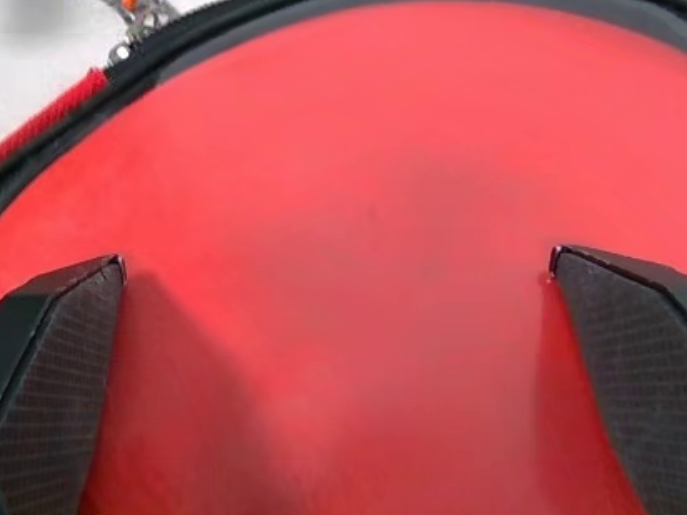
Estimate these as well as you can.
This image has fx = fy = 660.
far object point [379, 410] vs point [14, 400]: Point [379, 410].
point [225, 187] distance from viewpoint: 11.3cm.
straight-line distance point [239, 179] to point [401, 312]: 3.6cm.
